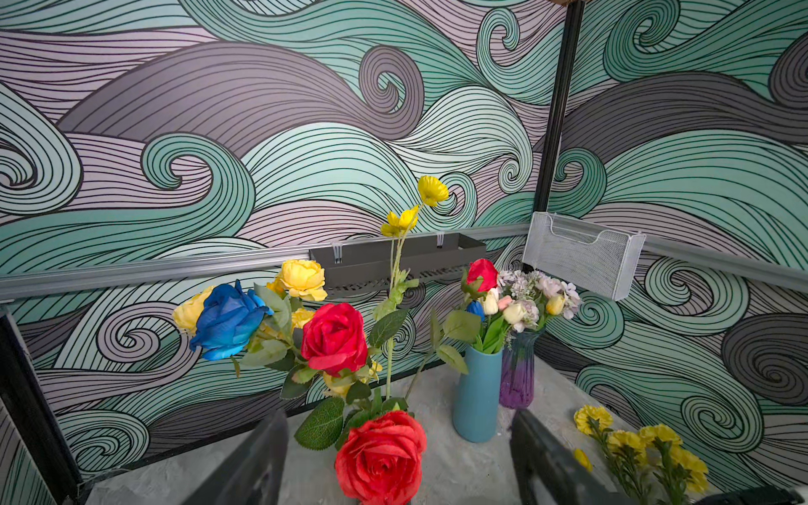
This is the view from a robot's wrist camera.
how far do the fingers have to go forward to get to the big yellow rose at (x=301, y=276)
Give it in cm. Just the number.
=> 23
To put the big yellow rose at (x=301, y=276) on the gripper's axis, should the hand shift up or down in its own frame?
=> down
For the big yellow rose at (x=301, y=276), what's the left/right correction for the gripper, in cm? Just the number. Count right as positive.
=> -12
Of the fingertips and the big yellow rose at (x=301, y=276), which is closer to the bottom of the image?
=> the fingertips
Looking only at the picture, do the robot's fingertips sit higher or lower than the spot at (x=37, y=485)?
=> higher
